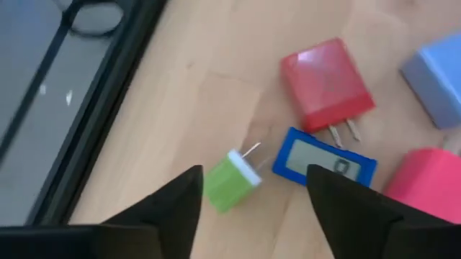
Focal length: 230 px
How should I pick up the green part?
Grip its body, avoiding the pins

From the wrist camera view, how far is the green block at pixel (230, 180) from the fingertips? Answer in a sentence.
It measures 0.039 meters.

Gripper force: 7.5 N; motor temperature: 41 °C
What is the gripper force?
7.5 N

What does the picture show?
A dark two-fingered gripper is over a light brown surface with small green, red, blue and pink parts, some with thin pins, beside a grey object with a black edge.

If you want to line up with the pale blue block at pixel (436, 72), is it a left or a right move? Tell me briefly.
Right, as far as I can tell.

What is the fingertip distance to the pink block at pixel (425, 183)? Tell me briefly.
roughly 0.100 meters

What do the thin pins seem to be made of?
Metal

